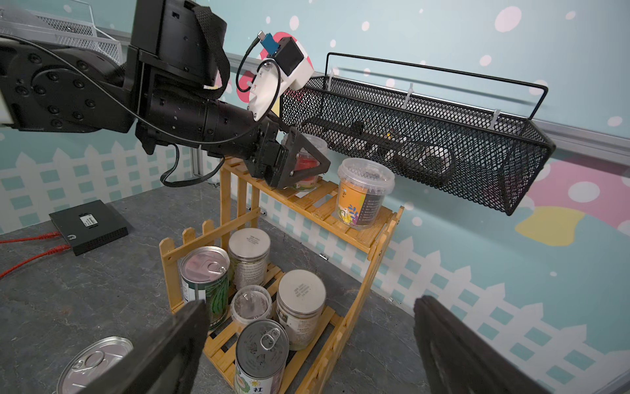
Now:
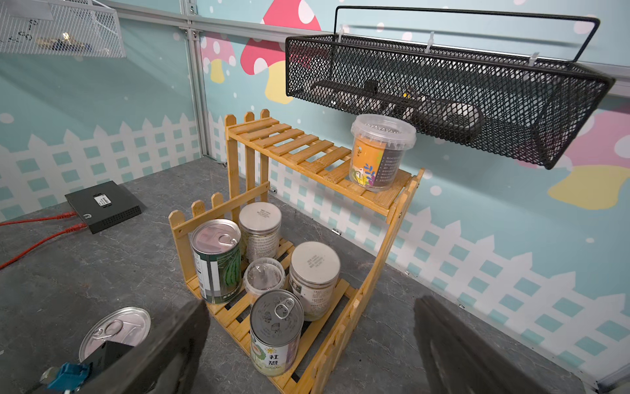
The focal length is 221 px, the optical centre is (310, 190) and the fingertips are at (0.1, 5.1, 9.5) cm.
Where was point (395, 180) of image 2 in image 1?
[377, 218]
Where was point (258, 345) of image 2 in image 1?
[242, 378]
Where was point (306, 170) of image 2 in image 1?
[295, 205]
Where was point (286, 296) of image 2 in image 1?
[273, 326]
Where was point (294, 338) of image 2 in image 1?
[279, 370]
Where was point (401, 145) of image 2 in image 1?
[381, 190]
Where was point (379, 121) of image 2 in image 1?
[362, 166]
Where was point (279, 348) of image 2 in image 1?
[263, 381]
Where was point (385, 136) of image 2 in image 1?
[367, 183]
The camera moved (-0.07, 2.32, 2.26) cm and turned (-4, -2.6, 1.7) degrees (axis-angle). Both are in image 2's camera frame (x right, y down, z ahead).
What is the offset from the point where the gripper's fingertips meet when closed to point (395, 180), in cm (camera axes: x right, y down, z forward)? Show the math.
In image 1: (377, 218)
Lens distortion: small, but non-square pixels can throw off triangulation
Depth by eye ≈ 28.9 cm
Right of the camera = (x - centre x) · depth / focal length = (395 - 310) · 28.9 / 221 = 11.1 cm
Down from the camera = (y - centre y) · depth / focal length = (180 - 190) · 28.9 / 221 = -1.3 cm
Offset = (right, down, depth) - fingertips = (11.1, -1.3, 28.9) - (0.1, 5.1, 9.5) = (11.0, -6.4, 19.4) cm
Would closing now pinch that exact spot? no
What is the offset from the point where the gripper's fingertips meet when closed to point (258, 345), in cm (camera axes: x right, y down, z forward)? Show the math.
In image 1: (242, 378)
Lens distortion: small
With the camera's turn undone = (242, 378) rotated by (4, 2.6, -1.7) degrees = (261, 353)
Disparity in y = 353 - 345 = 8 px, too small to triangulate
Depth by eye ≈ 29.1 cm
Right of the camera ≈ -6.9 cm
Down from the camera ≈ 19.1 cm
Offset = (right, down, depth) - fingertips = (-6.9, 19.1, 29.1) - (0.1, 5.1, 9.5) = (-7.0, 14.0, 19.6) cm
Would closing now pinch that exact spot? no
